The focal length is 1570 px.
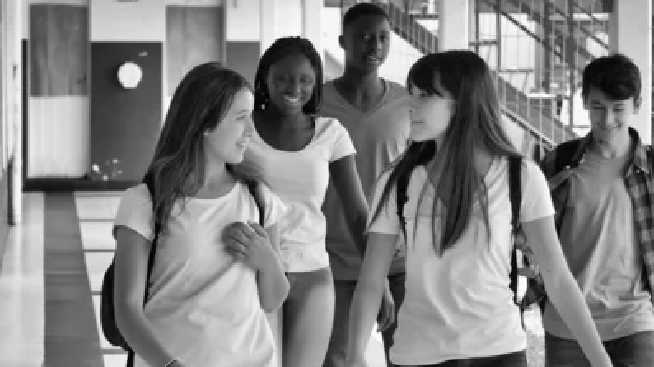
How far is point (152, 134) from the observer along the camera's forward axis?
72.4 feet

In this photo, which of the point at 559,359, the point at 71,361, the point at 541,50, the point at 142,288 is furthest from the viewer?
the point at 541,50

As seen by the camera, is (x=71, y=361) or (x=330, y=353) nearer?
(x=330, y=353)

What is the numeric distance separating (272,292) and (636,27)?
9.89 ft

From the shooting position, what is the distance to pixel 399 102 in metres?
5.70

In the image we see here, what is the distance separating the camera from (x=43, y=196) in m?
20.7

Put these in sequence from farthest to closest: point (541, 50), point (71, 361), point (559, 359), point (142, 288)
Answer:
1. point (541, 50)
2. point (71, 361)
3. point (559, 359)
4. point (142, 288)

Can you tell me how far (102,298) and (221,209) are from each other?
36 centimetres

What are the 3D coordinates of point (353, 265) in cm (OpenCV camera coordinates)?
(9, 29, 551)

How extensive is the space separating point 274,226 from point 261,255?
216 mm

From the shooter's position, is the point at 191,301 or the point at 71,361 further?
the point at 71,361

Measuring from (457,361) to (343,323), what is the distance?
185 cm

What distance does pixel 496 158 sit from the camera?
3.92 meters

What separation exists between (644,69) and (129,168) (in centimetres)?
1630

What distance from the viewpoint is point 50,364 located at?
891cm

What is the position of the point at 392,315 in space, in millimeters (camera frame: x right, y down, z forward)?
(201, 402, 4812)

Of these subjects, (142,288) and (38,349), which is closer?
(142,288)

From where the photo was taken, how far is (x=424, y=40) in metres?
15.2

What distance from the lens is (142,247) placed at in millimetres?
3522

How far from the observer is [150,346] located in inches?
134

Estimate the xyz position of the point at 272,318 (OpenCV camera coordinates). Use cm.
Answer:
(-17, 43, 504)

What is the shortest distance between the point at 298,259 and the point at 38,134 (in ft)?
56.4

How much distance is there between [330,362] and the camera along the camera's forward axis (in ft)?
18.5
